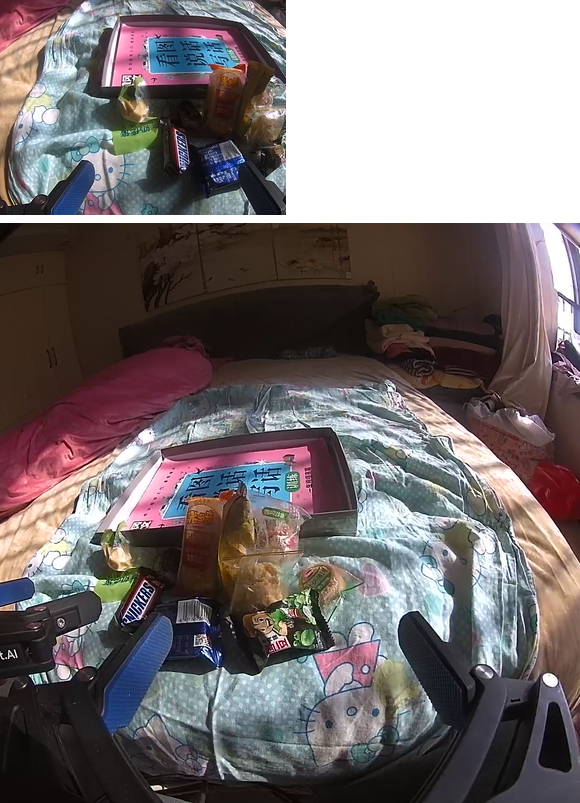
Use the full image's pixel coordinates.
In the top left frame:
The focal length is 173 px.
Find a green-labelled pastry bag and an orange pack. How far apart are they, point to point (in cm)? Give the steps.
Green-labelled pastry bag: at (134, 105), depth: about 19.9 cm
Orange pack: at (222, 100), depth: about 20.3 cm
Difference in the image plane: about 10.6 cm
Depth difference = 20.3 - 19.9 = 0.4 cm
Total distance = sqrt(difference in the image plane^2 + depth difference^2) = sqrt(10.6^2 + 0.4^2) = 10.6 cm
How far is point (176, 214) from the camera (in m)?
0.17
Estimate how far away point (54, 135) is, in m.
0.19
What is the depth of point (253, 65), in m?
0.20
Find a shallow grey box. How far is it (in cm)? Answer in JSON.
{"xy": [111, 51], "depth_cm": 27.8}
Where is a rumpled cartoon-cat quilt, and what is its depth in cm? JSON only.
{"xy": [121, 172], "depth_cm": 18.5}
